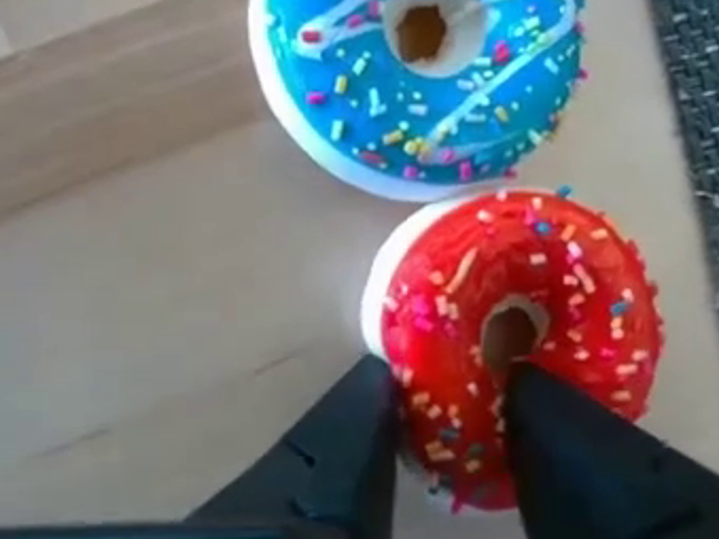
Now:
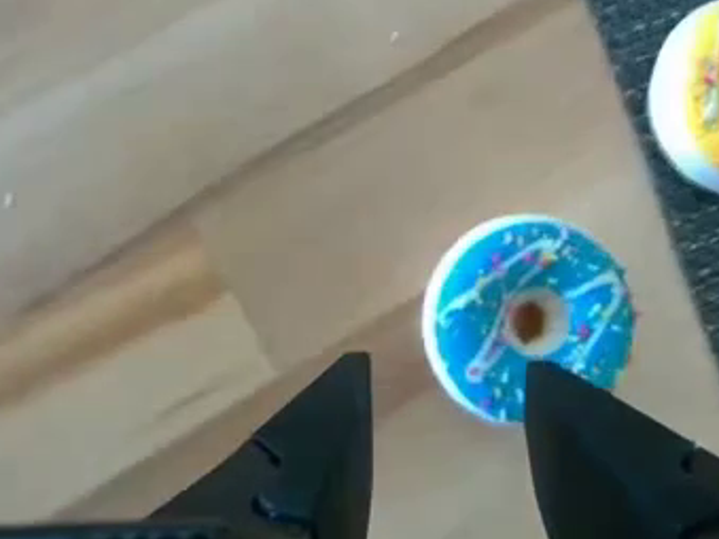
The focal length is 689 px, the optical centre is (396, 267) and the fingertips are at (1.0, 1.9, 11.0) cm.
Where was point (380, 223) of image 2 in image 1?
out of view
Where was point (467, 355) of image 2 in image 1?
[311, 9]
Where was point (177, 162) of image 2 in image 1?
out of view
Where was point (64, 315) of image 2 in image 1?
out of view
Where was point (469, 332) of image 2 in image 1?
out of view
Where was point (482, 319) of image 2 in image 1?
out of view
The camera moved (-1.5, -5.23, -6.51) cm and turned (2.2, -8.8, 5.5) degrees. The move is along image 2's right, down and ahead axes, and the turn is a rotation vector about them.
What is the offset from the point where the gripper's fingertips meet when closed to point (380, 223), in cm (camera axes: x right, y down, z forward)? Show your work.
Match in image 1: out of view, so can't triangulate
Depth by eye ≈ 18.5 cm
Right of the camera = (x − centre x) × depth / focal length = (380 − 396) × 18.5 / 689 = -0.4 cm
Down from the camera = (y − centre y) × depth / focal length = (223 − 267) × 18.5 / 689 = -1.2 cm
From the fingertips = (right, down, depth) − fingertips = (-0.4, -1.2, 18.5) − (1.0, 1.9, 11.0) = (-1.4, -3.1, 7.5) cm
If I closed now, would that point be between the fingertips? no
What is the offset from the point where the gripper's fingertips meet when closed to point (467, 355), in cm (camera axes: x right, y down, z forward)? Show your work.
Match in image 1: (311, 9)
Lens distortion: small
Corrected for the turn = (311, 9) rotated by (-2.2, 8.8, -5.5) degrees = (395, 45)
Parallax in y = 45 − 355 = -310 px
Pixels from centre = 45 − 267 = -222 px
Depth = (focal length × move down − pixels from centre × move ahead) / parallax = (689 × (-5.23) − (-222) × (-6.51)) / (-310) = (-3603.47 − 1445.22) / (-310) = -5048.69 / (-310) = 16.3 cm
Right of the camera = (x − centre x) × depth / focal length = (467 − 396) × 16.3 / 689 = 1.7 cm
Down from the camera = (y − centre y) × depth / focal length = (355 − 267) × 16.3 / 689 = 2.1 cm
From the fingertips = (right, down, depth) − fingertips = (1.7, 2.1, 16.3) − (1.0, 1.9, 11.0) = (0.7, 0.2, 5.3) cm
If I closed now, would that point be between the fingertips? no
